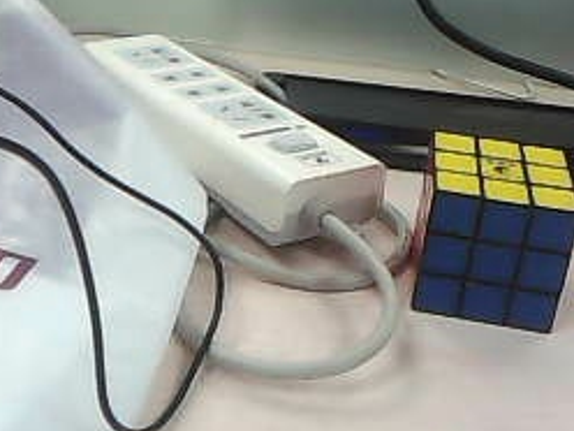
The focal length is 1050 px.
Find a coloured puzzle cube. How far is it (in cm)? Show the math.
Position in the image: (498, 232)
Edges: (481, 321), (512, 143)
Span in the image = sqrt((512 - 481)^2 + (321 - 143)^2) = 181 px
Real span ≈ 7.8 cm
Depth = focal length * real span / span in the image = 1050 * 7.8 / 181 = 45.2 cm
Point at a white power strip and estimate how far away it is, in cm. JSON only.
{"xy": [244, 130], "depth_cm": 48.3}
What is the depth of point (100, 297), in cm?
37.9
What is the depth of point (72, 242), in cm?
40.1
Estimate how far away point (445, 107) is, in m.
0.618
